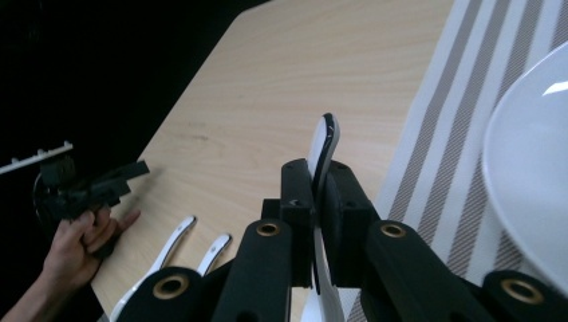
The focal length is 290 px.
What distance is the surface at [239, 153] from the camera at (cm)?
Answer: 37.2 centimetres
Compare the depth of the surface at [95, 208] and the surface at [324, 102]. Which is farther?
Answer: The surface at [95, 208]
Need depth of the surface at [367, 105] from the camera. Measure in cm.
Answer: 28.4 centimetres
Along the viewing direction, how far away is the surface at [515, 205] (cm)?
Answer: 15.7 centimetres
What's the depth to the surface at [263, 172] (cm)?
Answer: 32.4 centimetres
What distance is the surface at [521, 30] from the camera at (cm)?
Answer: 22.8 centimetres
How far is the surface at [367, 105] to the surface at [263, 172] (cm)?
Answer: 13.1 centimetres
